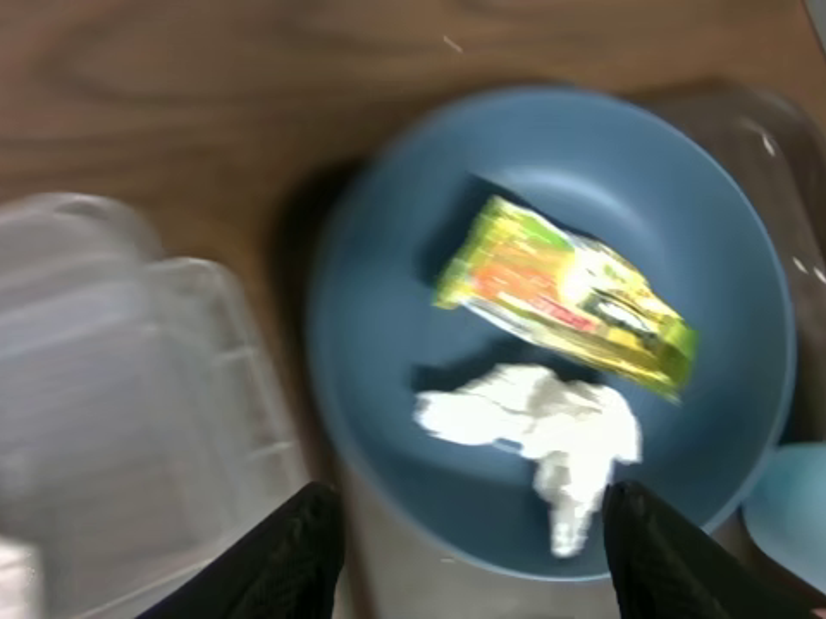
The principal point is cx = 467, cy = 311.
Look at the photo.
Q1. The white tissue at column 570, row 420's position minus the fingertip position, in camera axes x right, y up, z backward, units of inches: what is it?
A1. (1.7, -0.5, -5.5)

